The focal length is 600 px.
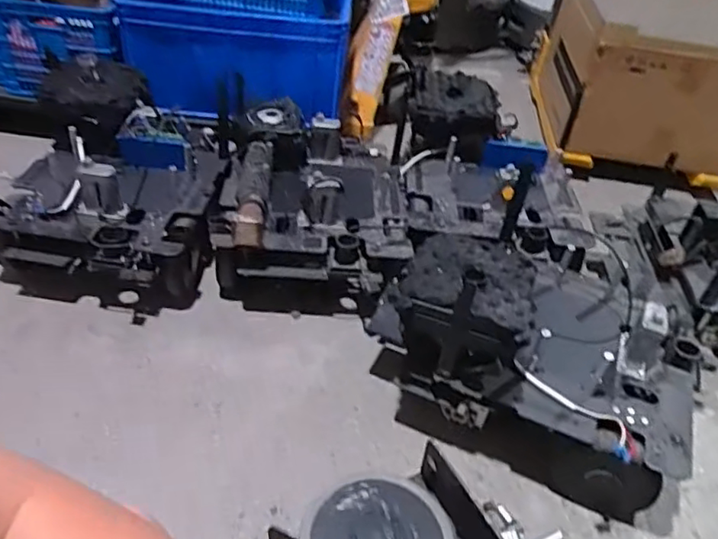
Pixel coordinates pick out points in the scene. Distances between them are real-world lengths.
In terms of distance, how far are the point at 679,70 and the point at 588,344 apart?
3.367ft

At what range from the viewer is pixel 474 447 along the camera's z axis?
3.638 ft

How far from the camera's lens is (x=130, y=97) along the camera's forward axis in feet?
4.364

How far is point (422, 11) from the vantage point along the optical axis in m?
2.036

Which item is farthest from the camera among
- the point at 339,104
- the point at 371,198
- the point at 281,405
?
the point at 339,104

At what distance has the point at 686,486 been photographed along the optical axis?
110.1 centimetres

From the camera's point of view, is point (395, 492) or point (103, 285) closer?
point (395, 492)

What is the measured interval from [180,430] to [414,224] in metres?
0.658

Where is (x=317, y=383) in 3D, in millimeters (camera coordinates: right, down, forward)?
(-82, 222, 1164)

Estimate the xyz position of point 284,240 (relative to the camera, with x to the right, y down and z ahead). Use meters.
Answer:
(-0.158, -0.062, 1.259)

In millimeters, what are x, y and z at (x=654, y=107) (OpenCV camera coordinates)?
(853, -470, 1771)

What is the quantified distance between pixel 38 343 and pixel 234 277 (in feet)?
1.302

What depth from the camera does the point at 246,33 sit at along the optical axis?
5.106ft

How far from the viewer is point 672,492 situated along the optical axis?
107.6 centimetres

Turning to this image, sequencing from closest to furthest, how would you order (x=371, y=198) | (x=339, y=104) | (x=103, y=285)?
(x=103, y=285), (x=371, y=198), (x=339, y=104)

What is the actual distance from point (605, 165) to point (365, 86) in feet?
2.618

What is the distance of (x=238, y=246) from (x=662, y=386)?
32.52 inches

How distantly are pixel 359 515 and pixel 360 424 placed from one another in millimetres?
525

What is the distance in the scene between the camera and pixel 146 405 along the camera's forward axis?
107.4 centimetres

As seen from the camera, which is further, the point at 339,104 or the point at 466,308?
the point at 339,104

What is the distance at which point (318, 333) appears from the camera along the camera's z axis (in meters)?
1.265

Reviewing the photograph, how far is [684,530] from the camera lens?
103.5 centimetres

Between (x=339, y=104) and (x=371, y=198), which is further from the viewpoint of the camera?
(x=339, y=104)
